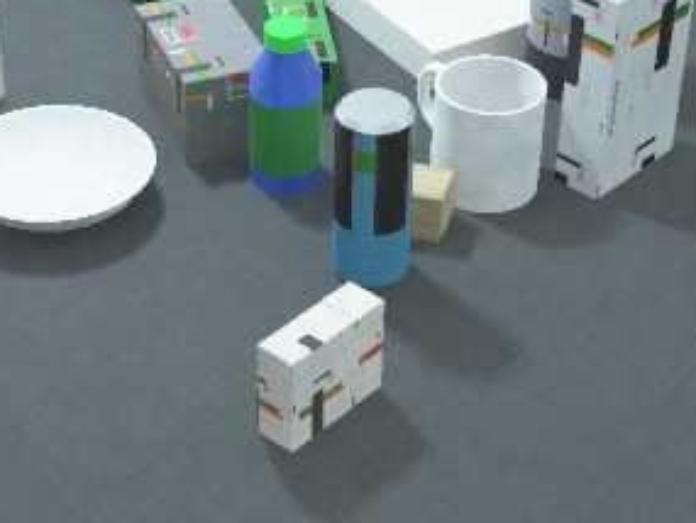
Quick check: how far is the spot at pixel (50, 421) from the spot at pixel (181, 133) (m)? Roughly is fine. Use a full sentence. Going straight from the spot at pixel (50, 421) to the spot at pixel (181, 133) covers 0.3 metres.
Could you estimate how far the box near (426, 1) is from the camera (m)? Roughly is fine. Use a full sentence. Looking through the camera, the box near (426, 1) is about 1.6 metres away.
Say the depth of the spot at pixel (291, 8). I need it in m. Roughly is fine. Use a full sentence. The camera sees the spot at pixel (291, 8) at a depth of 1.5 metres.
Depth estimate for the spot at pixel (565, 125), please. I need it in m. Roughly is fine. Use a full sentence. Looking through the camera, the spot at pixel (565, 125) is about 1.4 metres away.
how much further is the spot at pixel (326, 89) than the spot at pixel (50, 421) from the cam
I need it in m. Roughly is fine. Use a full sentence. Relative to the camera, the spot at pixel (326, 89) is deeper than the spot at pixel (50, 421) by 0.3 metres.
Camera distance of the spot at pixel (316, 116) (m)? Roughly is fine. Tell me briefly. The spot at pixel (316, 116) sits 1.4 metres from the camera.
